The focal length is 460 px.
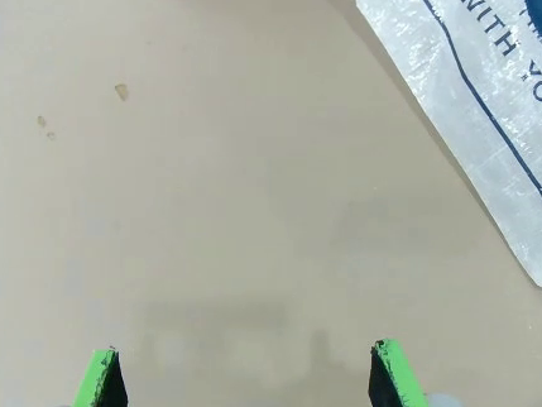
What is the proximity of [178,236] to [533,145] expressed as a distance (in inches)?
7.86

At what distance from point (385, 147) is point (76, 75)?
0.200 m

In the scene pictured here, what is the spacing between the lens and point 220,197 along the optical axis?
258 millimetres

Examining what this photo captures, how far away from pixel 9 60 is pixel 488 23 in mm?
303

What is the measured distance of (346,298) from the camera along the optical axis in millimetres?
247

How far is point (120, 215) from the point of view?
0.257m

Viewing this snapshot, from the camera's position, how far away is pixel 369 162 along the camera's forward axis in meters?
0.260

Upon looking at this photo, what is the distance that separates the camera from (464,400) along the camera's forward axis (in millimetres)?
235

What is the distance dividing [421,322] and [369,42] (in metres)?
0.172

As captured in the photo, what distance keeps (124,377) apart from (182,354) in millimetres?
38

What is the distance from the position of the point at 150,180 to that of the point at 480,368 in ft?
0.733

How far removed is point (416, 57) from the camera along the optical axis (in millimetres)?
257

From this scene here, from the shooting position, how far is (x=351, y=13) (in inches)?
10.91

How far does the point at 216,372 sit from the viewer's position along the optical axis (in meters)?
0.241

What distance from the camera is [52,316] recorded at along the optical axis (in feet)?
0.812

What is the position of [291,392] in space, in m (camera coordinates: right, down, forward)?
(0.012, 0.104, 0.238)

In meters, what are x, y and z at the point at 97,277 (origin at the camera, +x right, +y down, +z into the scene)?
(-0.101, 0.042, 0.251)

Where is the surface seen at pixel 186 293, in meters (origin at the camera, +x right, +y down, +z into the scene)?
(-0.047, 0.050, 0.249)
